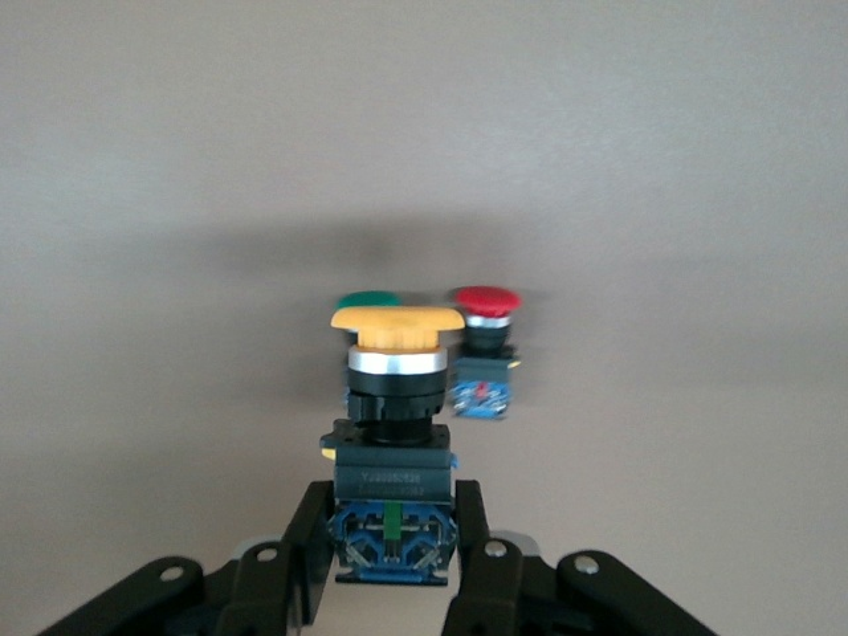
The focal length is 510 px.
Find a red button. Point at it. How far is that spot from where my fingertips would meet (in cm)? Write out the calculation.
Where the fingertips would meet: at (393, 506), depth ≈ 16.4 cm
Red button: at (484, 301), depth ≈ 30.3 cm
Ahead = object depth − fingertip depth = 30.3 − 16.4 = 13.9 cm
Right of the fingertips ≈ 4.5 cm
Down from the fingertips ≈ -7.1 cm
Total distance = √(ahead² + right² + down²) = √(13.9² + 4.5² + (-7.1)²) = 16.2 cm
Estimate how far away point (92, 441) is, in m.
0.371
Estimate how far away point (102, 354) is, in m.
0.354
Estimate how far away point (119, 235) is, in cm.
33.2
